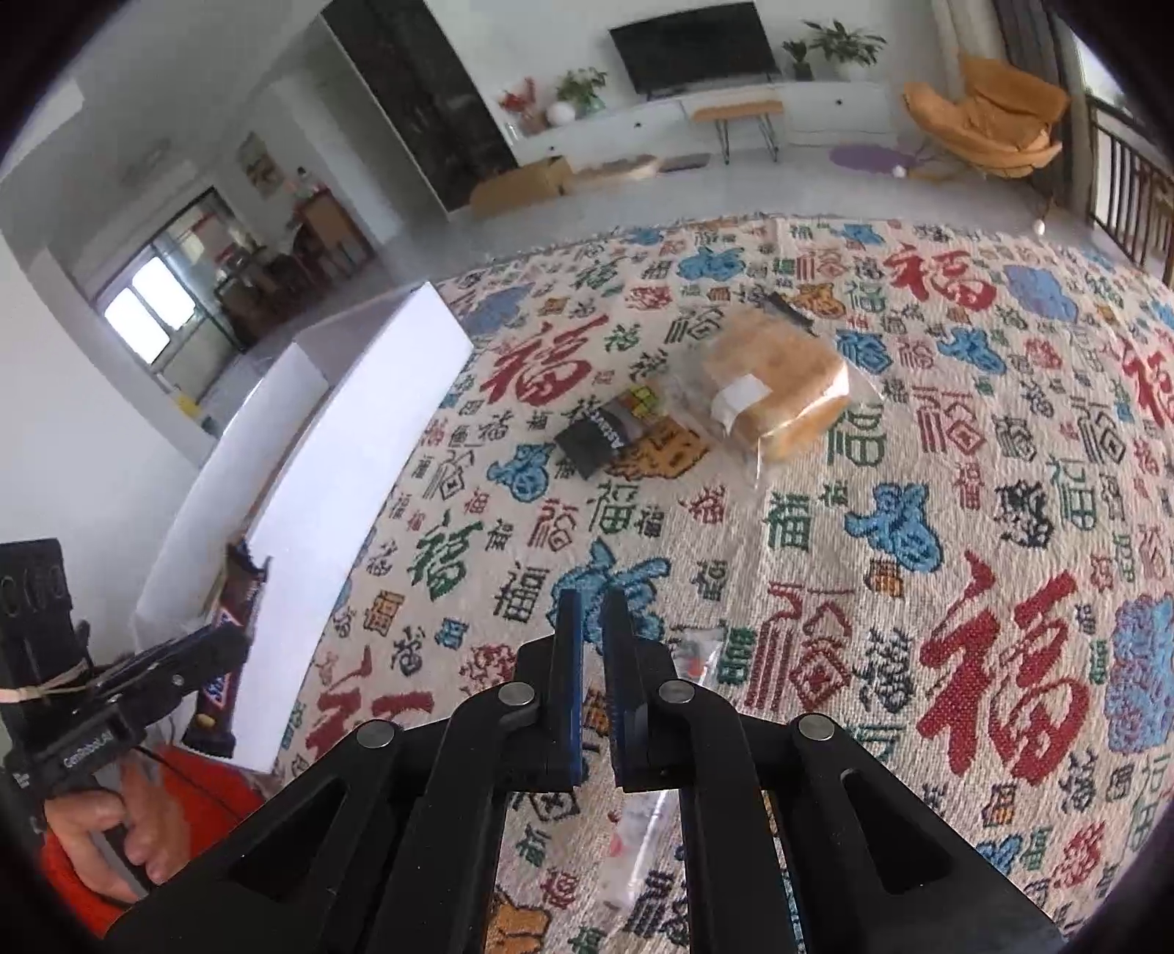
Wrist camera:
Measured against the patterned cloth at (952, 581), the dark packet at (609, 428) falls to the left in the image.
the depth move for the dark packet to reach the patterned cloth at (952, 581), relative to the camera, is closer
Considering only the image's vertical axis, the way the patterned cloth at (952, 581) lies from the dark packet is down.
